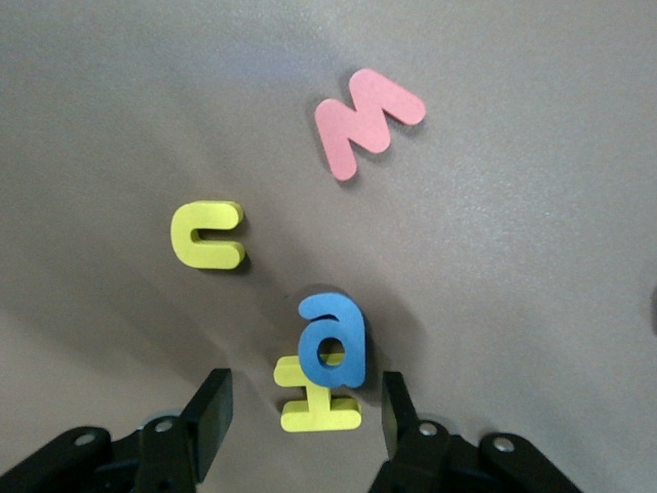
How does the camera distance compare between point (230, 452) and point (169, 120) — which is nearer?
point (169, 120)

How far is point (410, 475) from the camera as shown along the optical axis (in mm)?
87

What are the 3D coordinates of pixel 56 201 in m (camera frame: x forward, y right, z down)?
(0.145, -0.101, -0.018)

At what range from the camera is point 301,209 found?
0.14m

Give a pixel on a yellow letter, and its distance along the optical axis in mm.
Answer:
(320, 403), 152 mm

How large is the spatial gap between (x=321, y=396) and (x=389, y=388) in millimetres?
27

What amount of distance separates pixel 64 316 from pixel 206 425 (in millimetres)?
78

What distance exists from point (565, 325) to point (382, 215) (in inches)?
3.17

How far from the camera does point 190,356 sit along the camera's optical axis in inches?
6.22

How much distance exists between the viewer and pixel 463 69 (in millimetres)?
128

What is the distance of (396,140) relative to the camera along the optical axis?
134mm

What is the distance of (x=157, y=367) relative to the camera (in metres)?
0.16

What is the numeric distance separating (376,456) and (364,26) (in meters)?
0.16

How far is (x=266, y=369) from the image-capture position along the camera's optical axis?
0.16 metres

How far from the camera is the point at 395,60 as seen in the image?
12.8 centimetres

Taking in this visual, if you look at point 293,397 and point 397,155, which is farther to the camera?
point 293,397

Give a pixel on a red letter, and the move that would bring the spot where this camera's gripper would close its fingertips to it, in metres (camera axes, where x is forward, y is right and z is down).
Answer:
[364,128], offset (-0.038, 0.021, -0.101)

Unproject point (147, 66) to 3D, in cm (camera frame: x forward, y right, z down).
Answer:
(13.2, -6.2, -6.2)

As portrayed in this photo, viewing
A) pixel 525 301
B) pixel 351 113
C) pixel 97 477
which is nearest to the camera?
pixel 97 477
